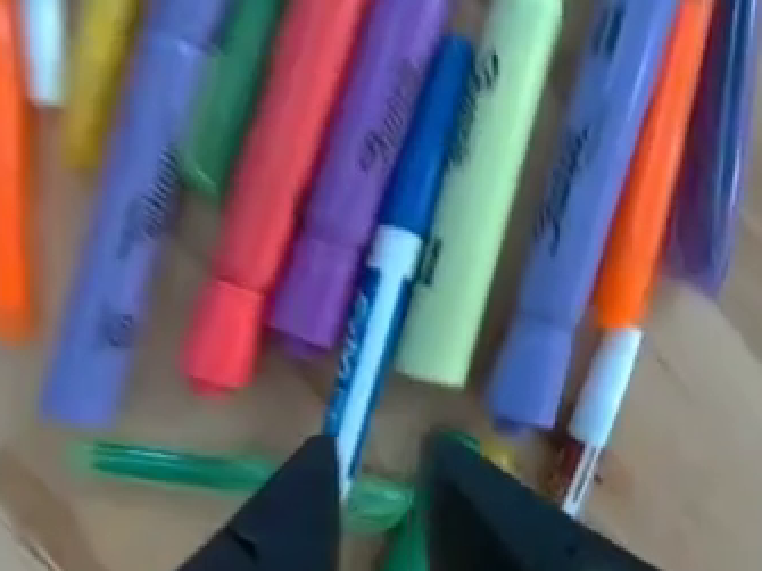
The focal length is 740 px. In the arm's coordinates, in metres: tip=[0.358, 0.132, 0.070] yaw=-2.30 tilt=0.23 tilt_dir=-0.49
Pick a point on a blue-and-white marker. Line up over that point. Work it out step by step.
Blue-and-white marker: at (406, 219)
Going straight down, the gripper lands at: (377, 381)
Offset right in the image ≈ 0.006 m
Offset up in the image ≈ 0.038 m
Image right, in the arm's axes = (cos(yaw), sin(yaw)) = (cos(-2.30), sin(-2.30)) = (-0.666, -0.746)
Image up, in the arm's axes = (-sin(yaw), cos(yaw)) = (0.746, -0.666)
Move = offset right × image right + offset up × image up = 0.006 × (-0.666, -0.746) + 0.038 × (0.746, -0.666) = (0.024, -0.030) m
Goal = tip + move = (0.358, 0.132) + (0.024, -0.030) = (0.382, 0.102) m
Length of the move = √(0.024² + (-0.030)²) = 0.038 m
Already lined up (within 0.02 m)? 0.038 ≥ 0.02, so no
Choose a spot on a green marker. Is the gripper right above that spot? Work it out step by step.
Green marker: at (239, 64)
Going straight down, the gripper lands at: (377, 381)
Offset right in the image ≈ -0.033 m
Offset up in the image ≈ 0.073 m
Image right, in the arm's axes = (cos(yaw), sin(yaw)) = (cos(-2.30), sin(-2.30)) = (-0.666, -0.746)
Image up, in the arm's axes = (-sin(yaw), cos(yaw)) = (0.746, -0.666)
Move = offset right × image right + offset up × image up = -0.033 × (-0.666, -0.746) + 0.073 × (0.746, -0.666) = (0.076, -0.024) m
Goal = tip + move = (0.358, 0.132) + (0.076, -0.024) = (0.434, 0.108) m
Length of the move = √(0.076² + (-0.024)²) = 0.080 m
Lined up (within 0.02 m)? 0.080 ≥ 0.02, so no
